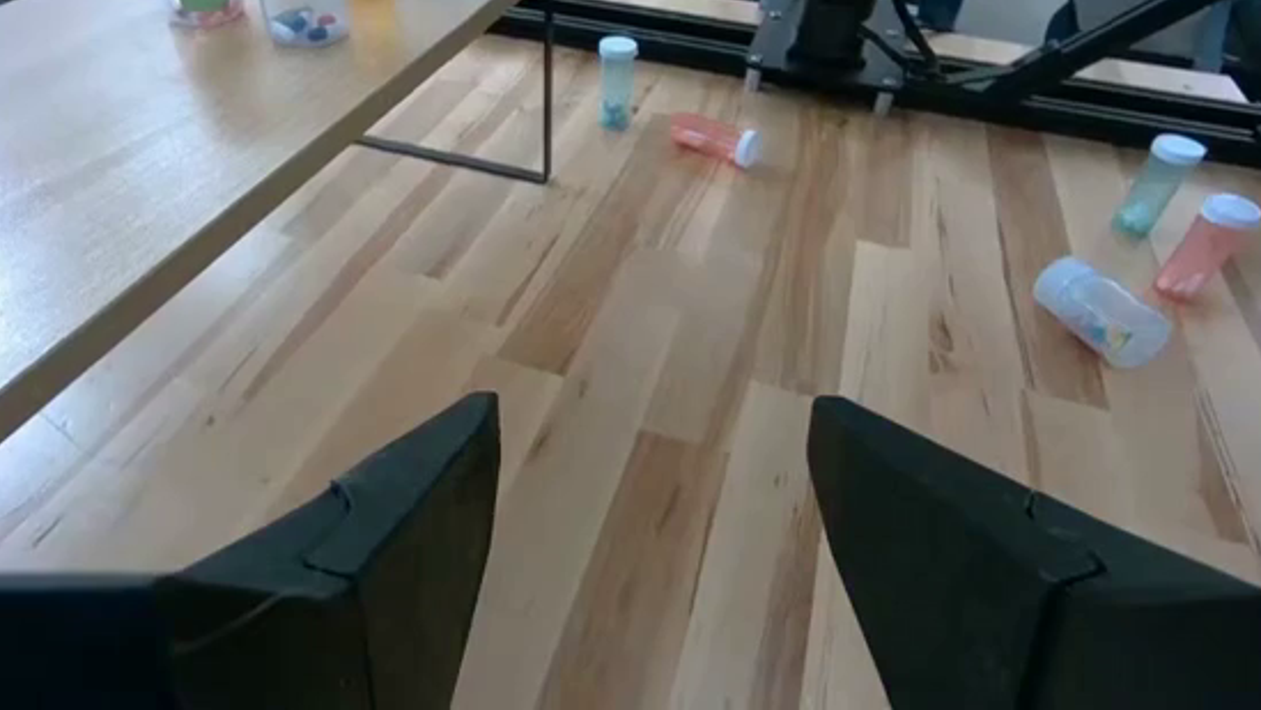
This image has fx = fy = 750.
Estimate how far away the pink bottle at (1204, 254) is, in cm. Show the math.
Actual span: about 6.3 cm
Edge pixels: (1176, 297), (1242, 198)
Span in pixels = sqrt((1242 - 1176)^2 + (297 - 198)^2) = 119 px
Depth = focal length * actual span / span in pixels = 750 * 6.3 / 119 = 39.7 cm
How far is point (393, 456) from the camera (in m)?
0.082
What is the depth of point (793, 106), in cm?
59.7
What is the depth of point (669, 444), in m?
0.343
